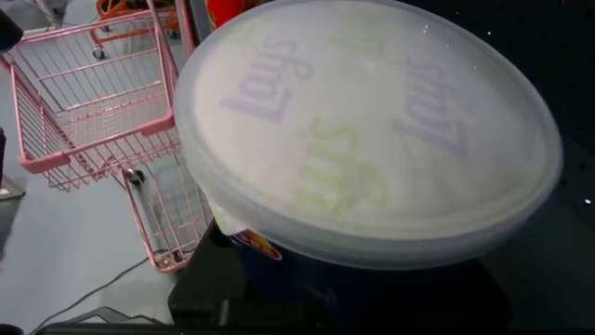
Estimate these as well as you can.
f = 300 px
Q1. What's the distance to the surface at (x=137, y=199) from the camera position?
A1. 137cm

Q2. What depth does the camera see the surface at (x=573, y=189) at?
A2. 28cm

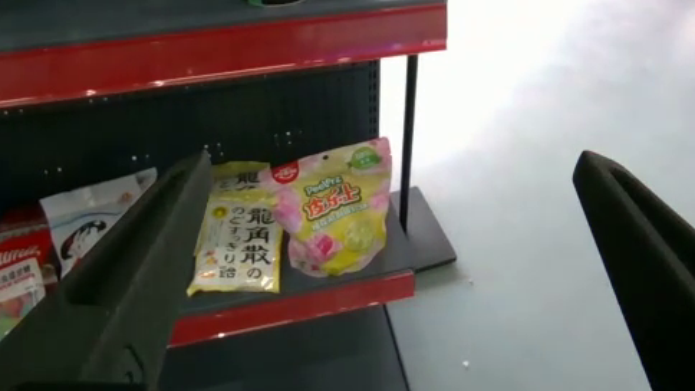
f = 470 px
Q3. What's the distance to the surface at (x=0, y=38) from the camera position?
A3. 36cm

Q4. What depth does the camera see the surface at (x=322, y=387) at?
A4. 99cm

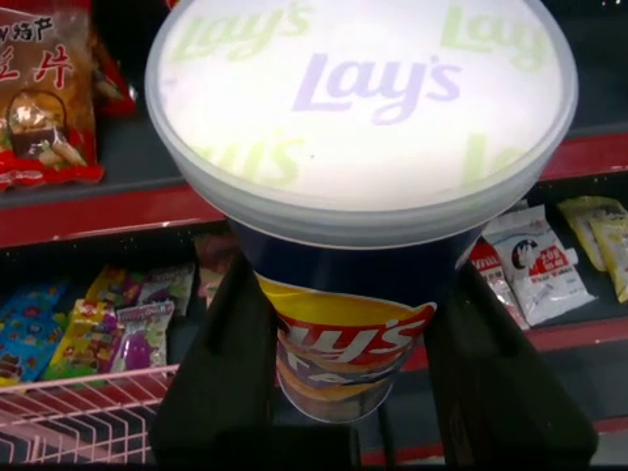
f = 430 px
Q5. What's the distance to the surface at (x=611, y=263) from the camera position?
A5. 80cm

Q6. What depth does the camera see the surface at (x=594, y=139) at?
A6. 42cm

